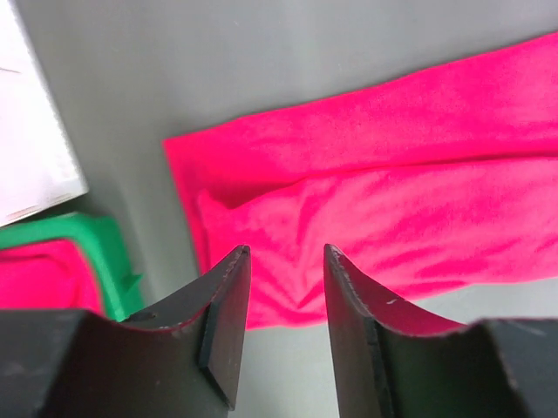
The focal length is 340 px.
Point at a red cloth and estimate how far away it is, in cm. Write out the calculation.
Position in the image: (423, 171)
Edge pixels: (361, 91), (416, 297)
Span in the image = √((416 - 361)² + (297 - 91)²) = 213 px
Real span ≈ 17.2 cm
Distance = focal length × real span / span in the image = 340 × 17.2 / 213 = 27.5 cm
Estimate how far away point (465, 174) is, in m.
0.253
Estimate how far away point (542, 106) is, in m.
0.243
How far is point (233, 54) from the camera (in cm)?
23.1
